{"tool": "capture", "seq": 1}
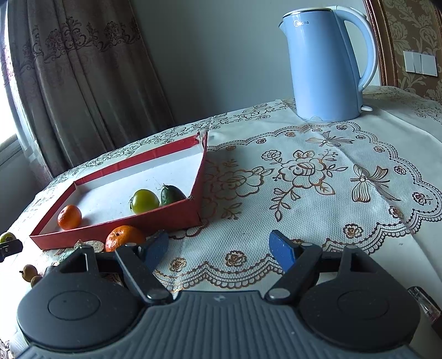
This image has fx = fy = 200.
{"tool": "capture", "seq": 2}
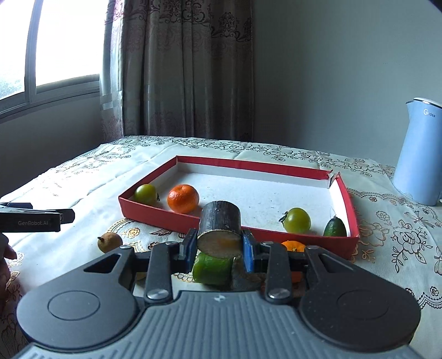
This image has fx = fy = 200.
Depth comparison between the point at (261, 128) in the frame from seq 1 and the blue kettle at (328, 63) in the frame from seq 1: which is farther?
the point at (261, 128) in the frame from seq 1
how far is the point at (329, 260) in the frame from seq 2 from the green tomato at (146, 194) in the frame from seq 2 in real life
10.4 in
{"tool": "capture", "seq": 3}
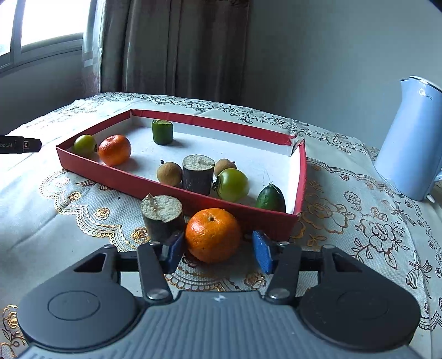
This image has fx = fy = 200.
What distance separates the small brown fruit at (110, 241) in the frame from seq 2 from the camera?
8.1 in
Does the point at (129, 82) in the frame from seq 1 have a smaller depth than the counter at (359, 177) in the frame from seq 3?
no
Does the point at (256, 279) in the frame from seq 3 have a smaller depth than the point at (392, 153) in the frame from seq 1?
yes
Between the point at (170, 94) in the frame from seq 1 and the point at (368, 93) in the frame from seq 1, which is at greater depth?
the point at (170, 94) in the frame from seq 1
